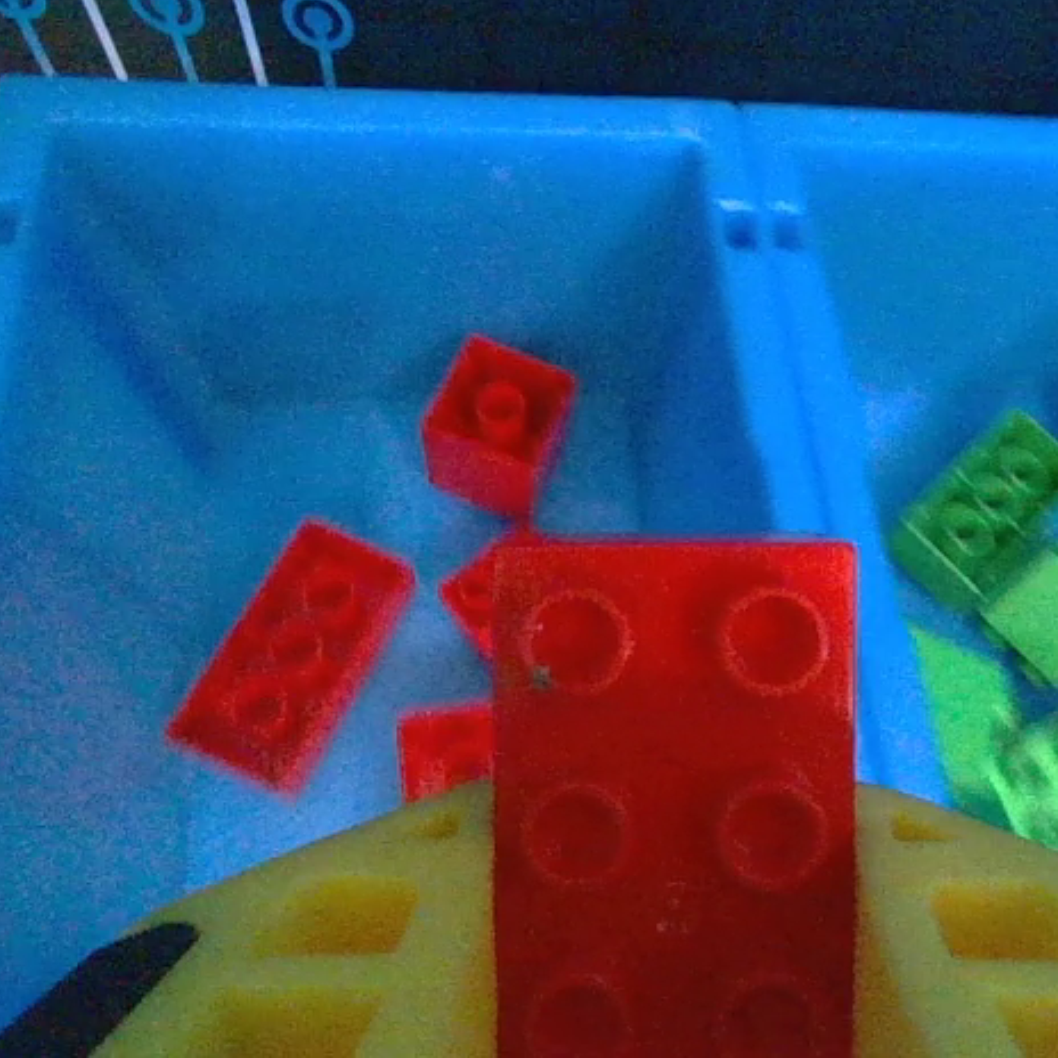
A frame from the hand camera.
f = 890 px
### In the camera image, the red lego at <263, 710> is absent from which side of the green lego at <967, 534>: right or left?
right

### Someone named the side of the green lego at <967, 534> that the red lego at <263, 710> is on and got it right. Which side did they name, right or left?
left

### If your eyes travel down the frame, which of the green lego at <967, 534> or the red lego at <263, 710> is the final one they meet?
the red lego

